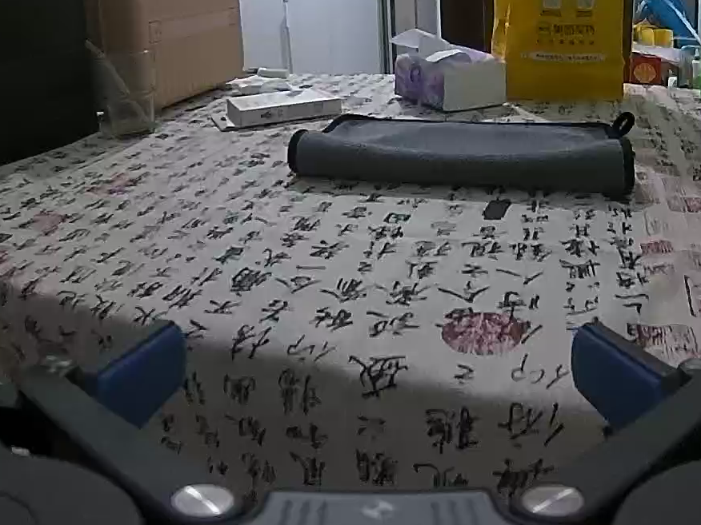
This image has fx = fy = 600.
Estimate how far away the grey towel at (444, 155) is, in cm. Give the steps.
Physical size ≈ 28.8 cm
Edges: (288, 155), (632, 155)
Size in the image = 632 - 288 = 344 px
Depth = focal length × physical size / size in the image = 600 × 28.8 / 344 = 50.2 cm
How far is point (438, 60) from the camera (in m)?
0.72
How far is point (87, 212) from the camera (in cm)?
46.1
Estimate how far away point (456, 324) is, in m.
0.29
